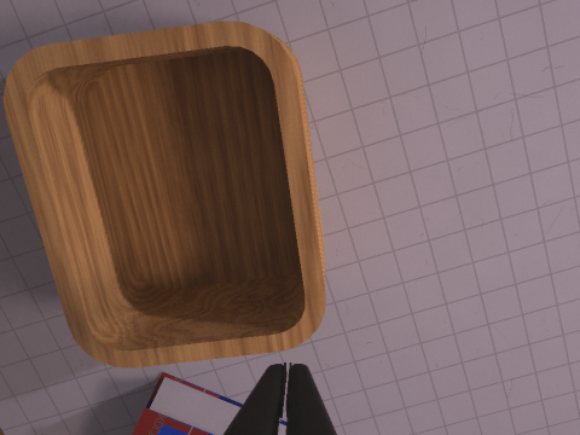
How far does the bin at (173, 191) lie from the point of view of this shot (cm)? 22.3cm
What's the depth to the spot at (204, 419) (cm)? 23.7cm
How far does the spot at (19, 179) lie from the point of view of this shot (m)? 0.228m
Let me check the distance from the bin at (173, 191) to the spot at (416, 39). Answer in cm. 11.7cm
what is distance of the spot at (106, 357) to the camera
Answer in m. 0.188m
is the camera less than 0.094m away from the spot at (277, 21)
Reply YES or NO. NO
